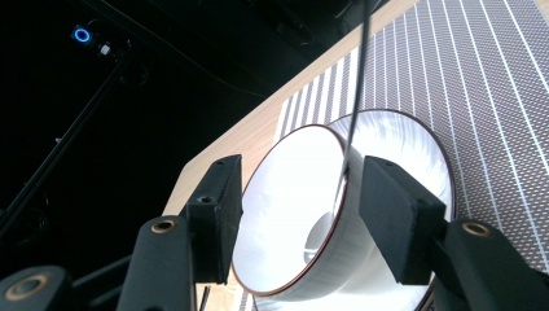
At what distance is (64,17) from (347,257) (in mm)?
1684

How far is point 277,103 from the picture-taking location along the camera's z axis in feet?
1.596

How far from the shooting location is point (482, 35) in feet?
0.697

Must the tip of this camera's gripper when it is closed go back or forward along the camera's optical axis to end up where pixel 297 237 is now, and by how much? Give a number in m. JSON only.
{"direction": "forward", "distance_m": 0.095}

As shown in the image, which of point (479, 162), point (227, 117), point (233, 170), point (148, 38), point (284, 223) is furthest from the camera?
point (227, 117)

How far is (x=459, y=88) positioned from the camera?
206 millimetres

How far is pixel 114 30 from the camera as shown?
1.404m

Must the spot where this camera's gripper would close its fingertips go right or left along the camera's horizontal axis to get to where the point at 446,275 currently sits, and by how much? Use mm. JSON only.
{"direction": "right", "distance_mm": 31}

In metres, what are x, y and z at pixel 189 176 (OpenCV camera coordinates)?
(-0.218, 0.056, 0.729)

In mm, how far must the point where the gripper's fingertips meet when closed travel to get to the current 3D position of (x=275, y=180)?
117

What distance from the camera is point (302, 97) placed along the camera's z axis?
41.8 cm

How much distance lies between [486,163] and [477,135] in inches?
0.87

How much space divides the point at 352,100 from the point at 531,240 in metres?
0.205

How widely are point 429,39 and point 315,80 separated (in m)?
0.174

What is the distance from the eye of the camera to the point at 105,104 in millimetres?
1318

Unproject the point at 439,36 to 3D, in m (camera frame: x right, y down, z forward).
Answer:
(0.147, -0.105, 0.249)

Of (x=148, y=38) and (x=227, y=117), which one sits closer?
(x=148, y=38)

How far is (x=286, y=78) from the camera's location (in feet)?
5.587

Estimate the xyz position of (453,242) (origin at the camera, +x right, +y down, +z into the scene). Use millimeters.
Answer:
(41, 20, 64)

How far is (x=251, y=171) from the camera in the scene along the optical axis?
43.0 centimetres

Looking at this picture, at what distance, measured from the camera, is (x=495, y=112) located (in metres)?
0.176

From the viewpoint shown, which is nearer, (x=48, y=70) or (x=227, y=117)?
(x=48, y=70)

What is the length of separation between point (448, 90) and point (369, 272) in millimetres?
148

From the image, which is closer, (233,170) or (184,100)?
(233,170)

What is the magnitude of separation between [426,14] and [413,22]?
0.045 feet

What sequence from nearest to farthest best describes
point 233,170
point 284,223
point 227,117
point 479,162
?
point 233,170 → point 479,162 → point 284,223 → point 227,117

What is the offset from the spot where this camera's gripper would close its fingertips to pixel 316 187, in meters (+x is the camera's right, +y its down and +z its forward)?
(0.024, 0.018, 0.104)
